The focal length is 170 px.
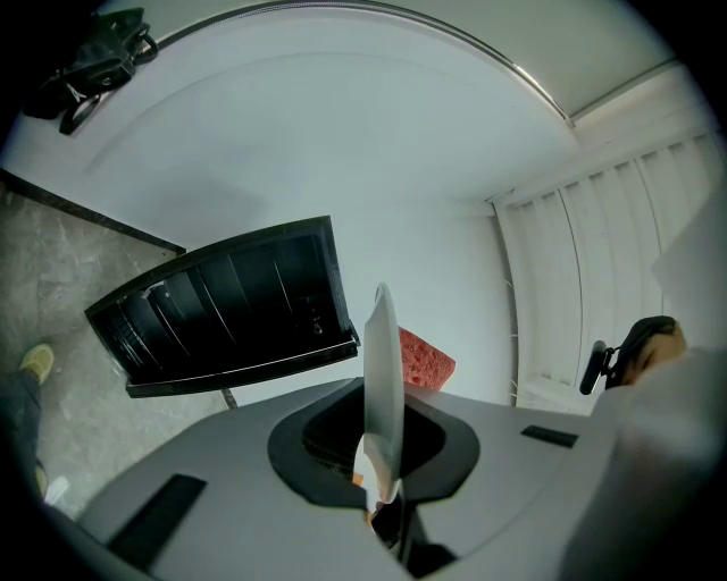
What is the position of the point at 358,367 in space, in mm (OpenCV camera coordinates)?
(-60, 545, 1145)

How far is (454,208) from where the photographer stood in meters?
1.330

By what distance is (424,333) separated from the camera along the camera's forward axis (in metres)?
1.257

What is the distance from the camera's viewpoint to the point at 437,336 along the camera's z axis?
1280mm

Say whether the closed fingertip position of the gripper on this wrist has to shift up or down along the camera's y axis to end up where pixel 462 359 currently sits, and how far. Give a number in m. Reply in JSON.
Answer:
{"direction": "down", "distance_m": 0.551}

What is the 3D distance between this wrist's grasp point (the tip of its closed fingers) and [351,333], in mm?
419

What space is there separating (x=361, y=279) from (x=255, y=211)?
780 mm

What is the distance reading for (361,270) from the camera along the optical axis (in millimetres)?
1165

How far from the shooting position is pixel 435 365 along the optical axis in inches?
4.69

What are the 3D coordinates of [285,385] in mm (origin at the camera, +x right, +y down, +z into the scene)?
(-571, 671, 1048)

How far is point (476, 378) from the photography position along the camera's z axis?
53.23 inches

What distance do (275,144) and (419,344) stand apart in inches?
29.19

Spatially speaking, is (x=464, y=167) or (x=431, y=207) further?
(x=431, y=207)

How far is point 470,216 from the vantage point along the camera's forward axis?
1381 mm

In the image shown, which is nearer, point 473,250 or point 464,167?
point 464,167

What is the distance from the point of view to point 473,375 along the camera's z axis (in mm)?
1342

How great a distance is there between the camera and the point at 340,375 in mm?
1119

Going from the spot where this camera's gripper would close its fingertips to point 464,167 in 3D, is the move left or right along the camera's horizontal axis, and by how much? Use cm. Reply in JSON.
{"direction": "right", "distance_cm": 57.7}

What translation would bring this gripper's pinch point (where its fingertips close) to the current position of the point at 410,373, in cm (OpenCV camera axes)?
(2.4, 0.8, 0.6)

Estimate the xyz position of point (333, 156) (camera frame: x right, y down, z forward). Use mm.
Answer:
(-139, -560, 600)

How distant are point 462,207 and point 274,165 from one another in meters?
1.500

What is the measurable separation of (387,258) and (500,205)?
1325 millimetres

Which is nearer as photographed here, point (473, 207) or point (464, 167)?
point (464, 167)

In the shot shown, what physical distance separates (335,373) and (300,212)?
1101mm

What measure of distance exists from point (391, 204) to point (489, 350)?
158.3 cm
